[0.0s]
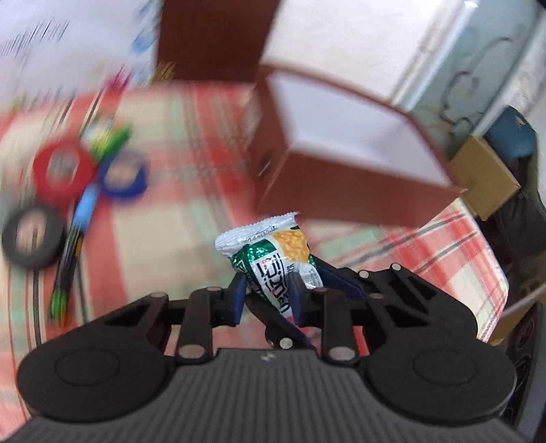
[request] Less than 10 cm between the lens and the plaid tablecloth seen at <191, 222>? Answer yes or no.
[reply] no
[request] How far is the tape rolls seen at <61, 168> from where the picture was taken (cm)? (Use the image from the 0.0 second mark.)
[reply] roughly 18.7 cm
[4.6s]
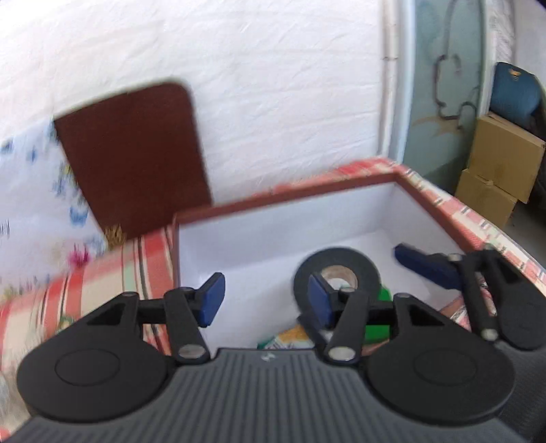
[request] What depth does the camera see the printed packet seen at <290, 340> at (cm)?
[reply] roughly 21.9 cm
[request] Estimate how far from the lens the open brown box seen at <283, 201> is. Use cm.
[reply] roughly 27.4 cm
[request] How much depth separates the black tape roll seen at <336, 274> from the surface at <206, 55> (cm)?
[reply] roughly 4.2 cm
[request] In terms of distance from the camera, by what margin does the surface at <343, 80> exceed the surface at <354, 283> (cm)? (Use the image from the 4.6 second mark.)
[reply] roughly 20.2 cm
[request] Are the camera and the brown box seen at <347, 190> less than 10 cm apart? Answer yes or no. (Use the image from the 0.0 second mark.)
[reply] no
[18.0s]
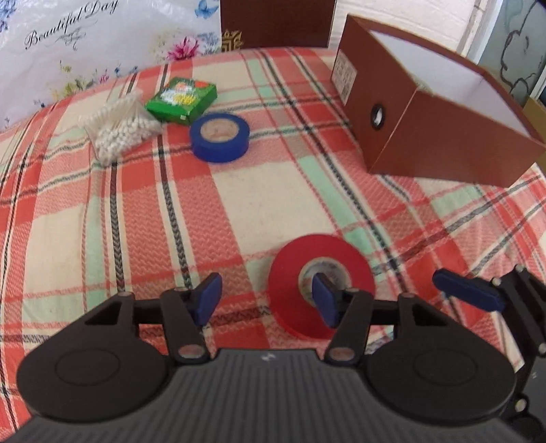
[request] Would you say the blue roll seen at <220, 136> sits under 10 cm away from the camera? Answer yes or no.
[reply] no
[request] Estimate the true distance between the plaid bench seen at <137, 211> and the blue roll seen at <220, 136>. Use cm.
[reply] roughly 9.6 cm
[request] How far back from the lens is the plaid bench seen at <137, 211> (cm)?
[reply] roughly 18.4 cm
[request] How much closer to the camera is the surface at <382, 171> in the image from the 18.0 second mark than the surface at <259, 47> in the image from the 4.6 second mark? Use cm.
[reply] 12.9 cm
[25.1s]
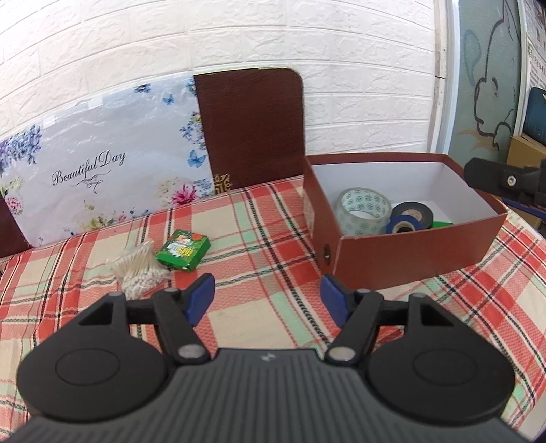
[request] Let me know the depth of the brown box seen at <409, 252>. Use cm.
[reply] roughly 24.3 cm
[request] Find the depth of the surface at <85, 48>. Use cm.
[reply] roughly 28.1 cm
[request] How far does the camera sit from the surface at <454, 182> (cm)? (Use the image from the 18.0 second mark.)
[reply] roughly 23.5 cm
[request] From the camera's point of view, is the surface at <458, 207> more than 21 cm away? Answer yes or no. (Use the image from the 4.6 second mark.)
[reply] yes
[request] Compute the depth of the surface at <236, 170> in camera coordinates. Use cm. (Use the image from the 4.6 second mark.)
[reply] roughly 45.6 cm
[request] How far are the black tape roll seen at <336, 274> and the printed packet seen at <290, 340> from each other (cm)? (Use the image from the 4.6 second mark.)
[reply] roughly 9.6 cm
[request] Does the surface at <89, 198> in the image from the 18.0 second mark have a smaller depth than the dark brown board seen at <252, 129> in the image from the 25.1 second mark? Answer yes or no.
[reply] yes
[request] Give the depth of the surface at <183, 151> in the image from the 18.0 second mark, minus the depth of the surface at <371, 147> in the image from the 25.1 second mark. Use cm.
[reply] -38.2 cm
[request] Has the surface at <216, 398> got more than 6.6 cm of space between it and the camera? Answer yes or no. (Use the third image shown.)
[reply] no
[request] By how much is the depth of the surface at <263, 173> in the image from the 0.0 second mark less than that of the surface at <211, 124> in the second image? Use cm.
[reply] 14.5 cm
